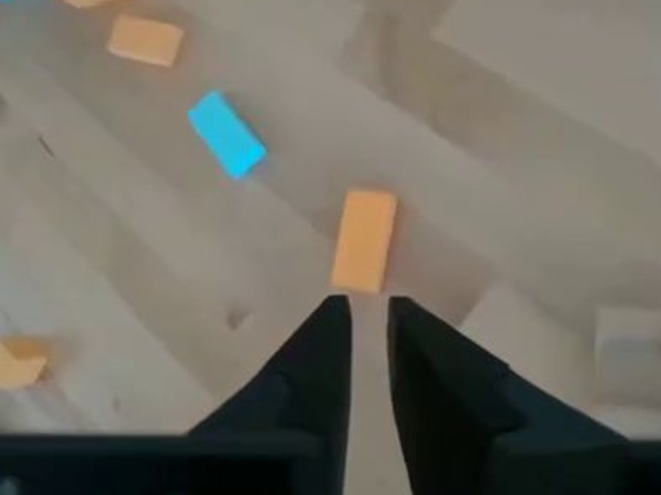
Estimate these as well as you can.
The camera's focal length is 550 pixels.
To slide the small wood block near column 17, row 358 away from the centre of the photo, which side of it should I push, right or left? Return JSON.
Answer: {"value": "right"}
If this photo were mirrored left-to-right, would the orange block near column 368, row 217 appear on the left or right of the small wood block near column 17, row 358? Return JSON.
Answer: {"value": "left"}
